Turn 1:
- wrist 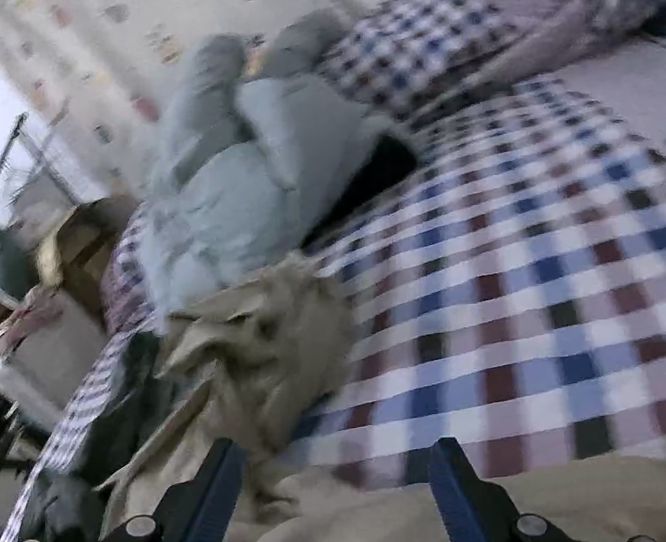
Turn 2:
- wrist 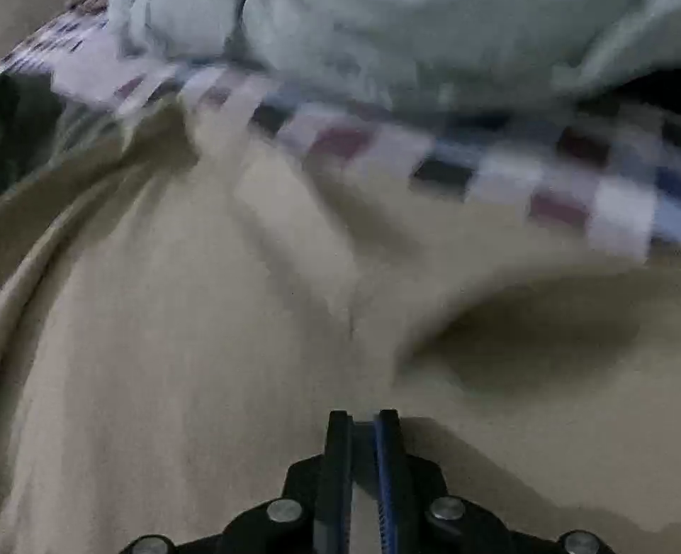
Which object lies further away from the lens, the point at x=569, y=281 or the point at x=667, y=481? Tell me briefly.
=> Farther: the point at x=569, y=281
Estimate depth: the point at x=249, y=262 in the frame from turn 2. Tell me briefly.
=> I'd say 16.2cm.
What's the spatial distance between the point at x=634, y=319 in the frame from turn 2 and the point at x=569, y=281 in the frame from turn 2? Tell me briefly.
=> Close to 3.0cm.
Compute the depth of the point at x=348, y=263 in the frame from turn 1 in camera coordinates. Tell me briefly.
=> 45.4cm.
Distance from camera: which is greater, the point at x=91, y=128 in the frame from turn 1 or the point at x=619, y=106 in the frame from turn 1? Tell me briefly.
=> It would be the point at x=91, y=128 in the frame from turn 1.
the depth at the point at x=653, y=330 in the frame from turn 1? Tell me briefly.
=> Roughly 18.5cm.
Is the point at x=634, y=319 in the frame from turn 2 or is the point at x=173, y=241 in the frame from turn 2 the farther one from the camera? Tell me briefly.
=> The farther one is the point at x=173, y=241 in the frame from turn 2.
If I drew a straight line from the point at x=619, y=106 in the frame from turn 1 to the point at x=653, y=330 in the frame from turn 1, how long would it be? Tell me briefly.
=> That's roughly 34.3cm.
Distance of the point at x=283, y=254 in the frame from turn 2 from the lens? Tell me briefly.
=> It's 15.9cm away.
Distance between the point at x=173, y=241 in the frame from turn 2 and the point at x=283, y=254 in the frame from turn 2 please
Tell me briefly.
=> It's about 5.7cm.
